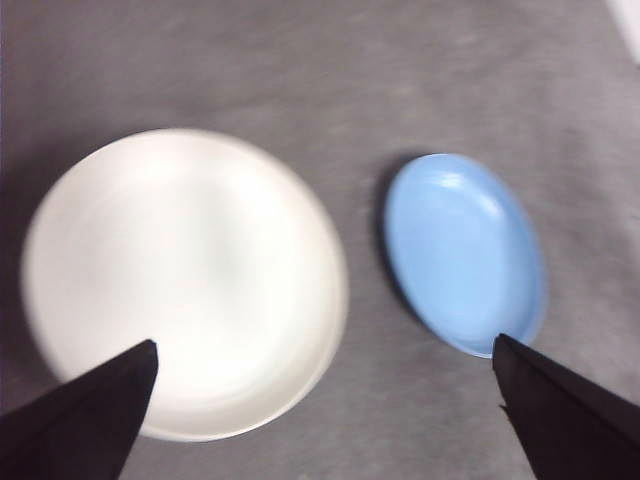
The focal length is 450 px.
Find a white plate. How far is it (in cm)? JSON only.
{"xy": [185, 281], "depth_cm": 30.8}
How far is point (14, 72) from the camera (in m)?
0.290
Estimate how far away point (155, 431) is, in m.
0.250
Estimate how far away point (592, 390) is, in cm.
9.0
